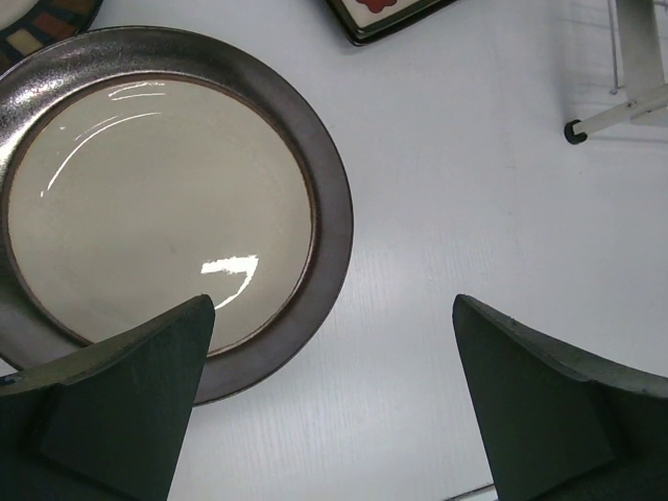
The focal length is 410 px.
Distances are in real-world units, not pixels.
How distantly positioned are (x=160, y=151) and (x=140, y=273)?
0.253 ft

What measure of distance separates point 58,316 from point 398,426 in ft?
0.798

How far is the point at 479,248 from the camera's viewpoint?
352 mm

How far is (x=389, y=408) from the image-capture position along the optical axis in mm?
316

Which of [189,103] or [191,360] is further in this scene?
[189,103]

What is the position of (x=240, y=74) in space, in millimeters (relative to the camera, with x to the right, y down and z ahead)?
(-61, -115, 258)

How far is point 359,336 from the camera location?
0.312 metres

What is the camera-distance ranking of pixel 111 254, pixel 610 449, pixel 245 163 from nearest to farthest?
pixel 610 449
pixel 111 254
pixel 245 163

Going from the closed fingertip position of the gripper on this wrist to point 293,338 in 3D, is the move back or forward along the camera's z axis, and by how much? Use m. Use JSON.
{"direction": "forward", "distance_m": 0.108}

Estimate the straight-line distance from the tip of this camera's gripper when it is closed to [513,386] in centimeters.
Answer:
6.9

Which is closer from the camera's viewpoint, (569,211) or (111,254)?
(111,254)

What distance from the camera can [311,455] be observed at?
0.968 feet

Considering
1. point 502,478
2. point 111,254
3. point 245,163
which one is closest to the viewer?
point 502,478

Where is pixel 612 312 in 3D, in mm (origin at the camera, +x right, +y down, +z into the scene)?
(271, 55, 398)

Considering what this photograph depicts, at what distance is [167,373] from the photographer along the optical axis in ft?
0.359

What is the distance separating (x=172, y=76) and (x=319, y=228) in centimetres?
13.0

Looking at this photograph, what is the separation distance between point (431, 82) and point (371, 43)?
0.061m

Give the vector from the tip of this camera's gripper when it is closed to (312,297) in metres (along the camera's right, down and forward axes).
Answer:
(-0.014, 0.009, 0.116)

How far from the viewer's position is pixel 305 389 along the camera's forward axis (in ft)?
0.973

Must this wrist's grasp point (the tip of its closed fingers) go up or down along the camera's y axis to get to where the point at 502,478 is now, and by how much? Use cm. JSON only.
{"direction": "down", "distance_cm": 4.1}

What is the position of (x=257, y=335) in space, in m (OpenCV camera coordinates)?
(-0.050, 0.049, 0.256)

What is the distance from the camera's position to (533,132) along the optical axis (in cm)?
38.2

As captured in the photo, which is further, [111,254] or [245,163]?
[245,163]

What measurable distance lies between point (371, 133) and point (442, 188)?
76mm

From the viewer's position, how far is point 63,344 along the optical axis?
0.219 metres

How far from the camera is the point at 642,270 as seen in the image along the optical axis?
415 mm

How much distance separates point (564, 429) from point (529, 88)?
15.30 inches
